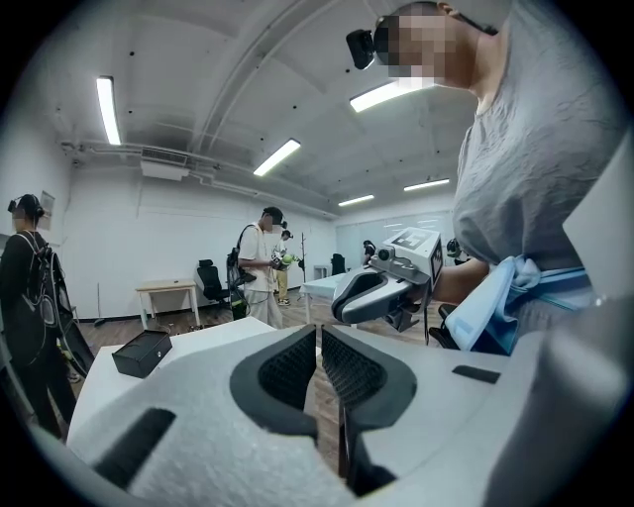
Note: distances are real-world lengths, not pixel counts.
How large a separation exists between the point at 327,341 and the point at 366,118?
3.356 m

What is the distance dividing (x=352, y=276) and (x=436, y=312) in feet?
9.546

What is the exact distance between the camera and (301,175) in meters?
4.142

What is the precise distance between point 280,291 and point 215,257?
1680mm

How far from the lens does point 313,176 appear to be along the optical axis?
4.236m

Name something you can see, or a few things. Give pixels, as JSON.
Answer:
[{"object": "black box", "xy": [142, 351]}]

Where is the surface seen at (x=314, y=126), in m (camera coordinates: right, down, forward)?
(-0.063, -2.384, 2.344)

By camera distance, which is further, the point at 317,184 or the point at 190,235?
the point at 317,184

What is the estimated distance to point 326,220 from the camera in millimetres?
5909

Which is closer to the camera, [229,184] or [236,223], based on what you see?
[229,184]

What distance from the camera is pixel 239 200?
3445 mm

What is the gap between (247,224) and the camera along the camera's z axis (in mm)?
3600

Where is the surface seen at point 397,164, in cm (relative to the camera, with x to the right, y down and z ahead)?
(223.2, -244.7, 356.1)

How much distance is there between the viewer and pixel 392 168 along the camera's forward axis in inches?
148.49

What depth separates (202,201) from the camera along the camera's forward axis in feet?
9.120

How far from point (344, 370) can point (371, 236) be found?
555.2 cm

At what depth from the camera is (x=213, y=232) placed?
2989 millimetres

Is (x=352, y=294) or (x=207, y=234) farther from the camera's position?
(x=207, y=234)
